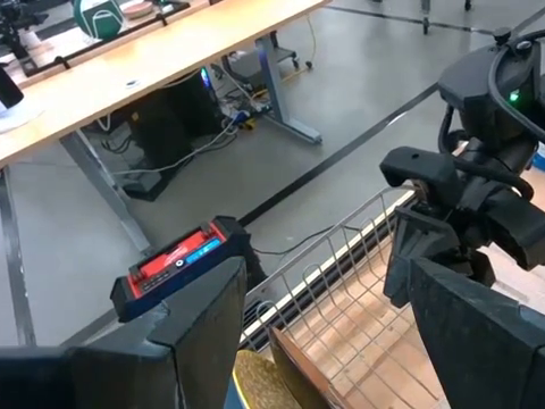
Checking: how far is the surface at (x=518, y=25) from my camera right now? 9.1 feet
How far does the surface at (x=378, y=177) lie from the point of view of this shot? 6.5 feet
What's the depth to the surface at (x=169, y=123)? 7.7 feet
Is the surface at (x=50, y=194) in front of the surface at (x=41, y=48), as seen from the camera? no
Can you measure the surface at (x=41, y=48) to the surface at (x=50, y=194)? 3.2 feet
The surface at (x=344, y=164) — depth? 7.0 feet
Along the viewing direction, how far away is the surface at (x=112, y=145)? 7.1 feet
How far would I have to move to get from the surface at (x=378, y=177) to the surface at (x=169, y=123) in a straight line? 4.4 feet
